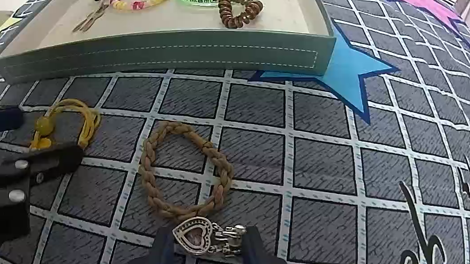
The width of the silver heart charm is 0.7 inches.
